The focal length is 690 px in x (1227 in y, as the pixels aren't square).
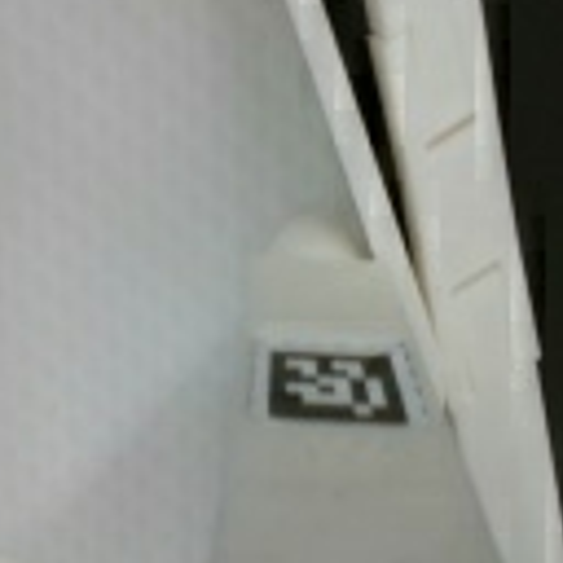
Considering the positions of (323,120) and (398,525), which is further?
(323,120)

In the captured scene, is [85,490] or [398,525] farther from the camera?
[85,490]

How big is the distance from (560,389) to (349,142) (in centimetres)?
8.0

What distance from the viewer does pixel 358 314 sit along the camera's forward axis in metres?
0.132

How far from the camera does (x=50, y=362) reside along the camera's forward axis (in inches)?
7.46

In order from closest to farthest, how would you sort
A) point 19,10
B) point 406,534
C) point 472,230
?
point 406,534
point 472,230
point 19,10

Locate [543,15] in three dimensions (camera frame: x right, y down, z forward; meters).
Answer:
(0.068, -0.039, 0.179)

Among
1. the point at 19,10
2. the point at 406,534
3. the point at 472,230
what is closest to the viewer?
the point at 406,534

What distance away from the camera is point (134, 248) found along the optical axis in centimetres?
18.6

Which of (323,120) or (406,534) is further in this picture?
(323,120)

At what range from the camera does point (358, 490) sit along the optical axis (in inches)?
2.80

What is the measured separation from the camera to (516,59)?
180 millimetres

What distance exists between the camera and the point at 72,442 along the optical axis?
0.192 m

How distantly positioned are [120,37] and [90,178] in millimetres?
22

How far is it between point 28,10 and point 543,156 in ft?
0.441

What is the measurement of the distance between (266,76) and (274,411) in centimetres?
10.2

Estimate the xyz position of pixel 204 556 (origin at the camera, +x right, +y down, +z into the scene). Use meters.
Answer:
(-0.022, 0.044, 0.197)

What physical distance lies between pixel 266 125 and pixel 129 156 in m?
0.036

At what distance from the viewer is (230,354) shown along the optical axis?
0.190 m

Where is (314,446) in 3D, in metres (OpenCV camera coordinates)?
(0.004, 0.011, 0.078)

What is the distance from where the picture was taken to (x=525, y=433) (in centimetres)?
16.3

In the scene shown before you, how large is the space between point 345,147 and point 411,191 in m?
0.016

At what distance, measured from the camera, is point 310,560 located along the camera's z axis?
6.4cm
